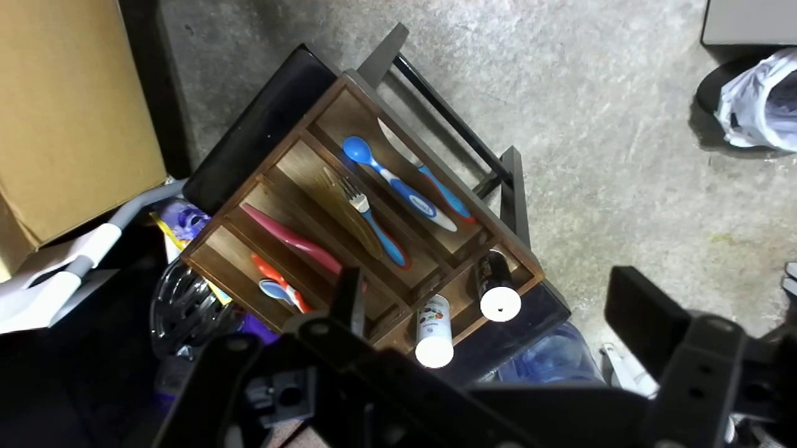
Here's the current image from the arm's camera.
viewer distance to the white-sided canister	20.1 in
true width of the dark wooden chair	2.0 in
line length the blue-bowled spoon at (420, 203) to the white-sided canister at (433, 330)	5.6 in
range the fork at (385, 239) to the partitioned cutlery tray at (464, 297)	4.8 in
